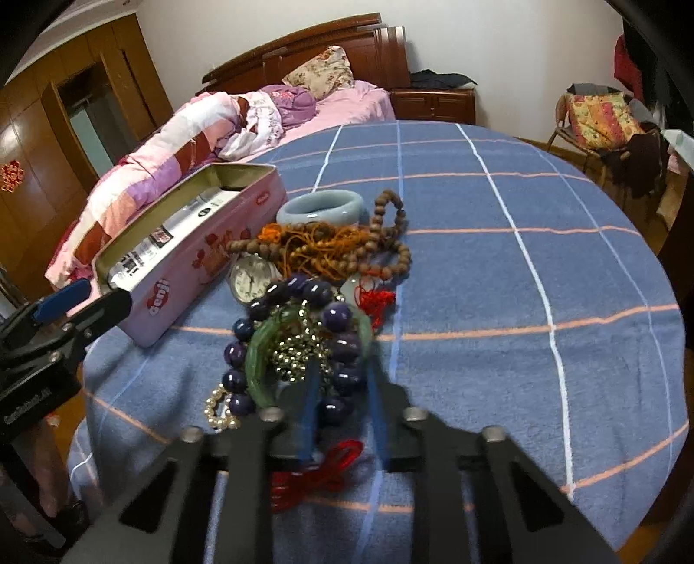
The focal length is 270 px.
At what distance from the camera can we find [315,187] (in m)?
0.268

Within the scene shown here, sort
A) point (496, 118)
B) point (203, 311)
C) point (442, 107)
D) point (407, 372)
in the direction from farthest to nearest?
point (496, 118), point (442, 107), point (203, 311), point (407, 372)

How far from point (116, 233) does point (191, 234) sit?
86.6 centimetres

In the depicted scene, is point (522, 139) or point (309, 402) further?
point (522, 139)

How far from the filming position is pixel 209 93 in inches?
31.58

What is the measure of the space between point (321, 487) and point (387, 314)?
9.9 cm

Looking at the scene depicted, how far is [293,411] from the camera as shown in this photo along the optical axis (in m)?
0.081

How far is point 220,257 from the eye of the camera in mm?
207

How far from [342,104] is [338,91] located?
0.621 ft

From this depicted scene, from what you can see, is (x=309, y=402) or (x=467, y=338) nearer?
(x=309, y=402)

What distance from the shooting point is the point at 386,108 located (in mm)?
1241

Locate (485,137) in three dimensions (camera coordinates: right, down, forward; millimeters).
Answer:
(193, -208, 264)

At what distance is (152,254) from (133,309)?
132 mm

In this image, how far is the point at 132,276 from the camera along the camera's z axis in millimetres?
234

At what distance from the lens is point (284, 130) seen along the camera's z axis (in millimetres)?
1005

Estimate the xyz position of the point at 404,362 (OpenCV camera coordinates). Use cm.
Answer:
(3.3, 3.3, 12.9)

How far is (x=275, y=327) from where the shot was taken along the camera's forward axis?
128mm
